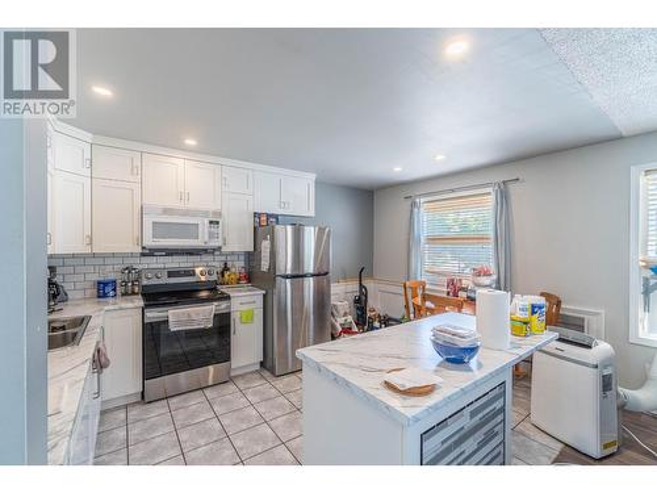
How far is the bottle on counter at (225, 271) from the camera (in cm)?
348.4
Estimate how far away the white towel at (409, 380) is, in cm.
109.9
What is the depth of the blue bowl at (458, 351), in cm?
128.2
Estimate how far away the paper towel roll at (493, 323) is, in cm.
146.3
